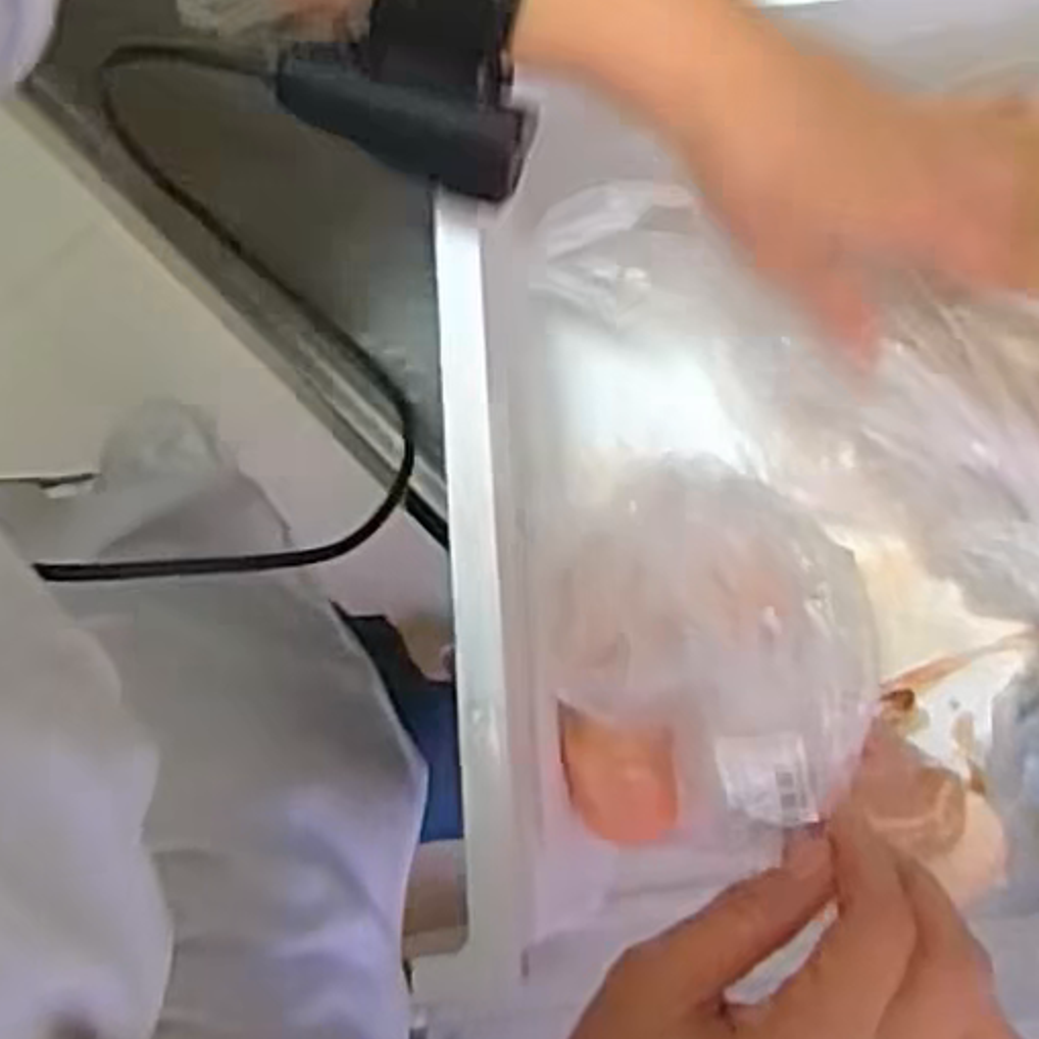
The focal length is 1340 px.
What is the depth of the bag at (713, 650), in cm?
47.0
